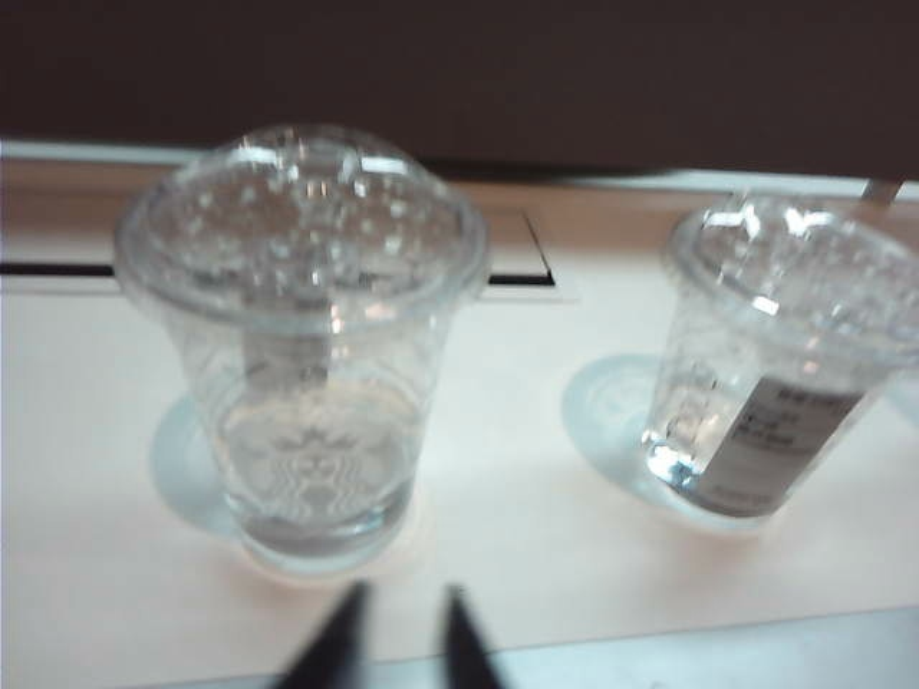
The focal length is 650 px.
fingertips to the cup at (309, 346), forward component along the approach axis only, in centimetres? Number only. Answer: 6.8
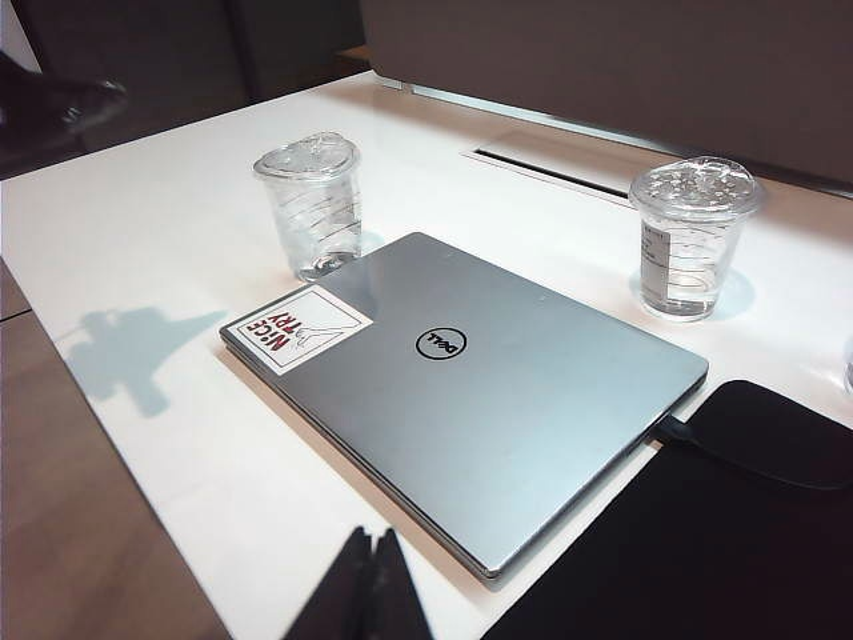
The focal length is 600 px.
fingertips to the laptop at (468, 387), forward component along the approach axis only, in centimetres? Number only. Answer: 28.1
